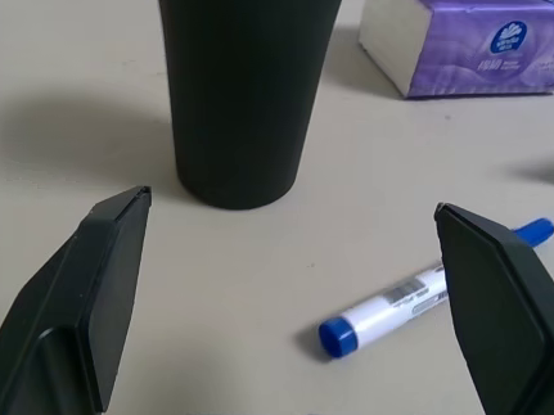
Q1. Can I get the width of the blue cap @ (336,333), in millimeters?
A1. 12 mm

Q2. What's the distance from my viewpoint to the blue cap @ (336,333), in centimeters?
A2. 17.3 cm

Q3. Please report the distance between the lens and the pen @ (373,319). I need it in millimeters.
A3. 179 mm

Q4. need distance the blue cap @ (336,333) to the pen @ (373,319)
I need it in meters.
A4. 0.016 m

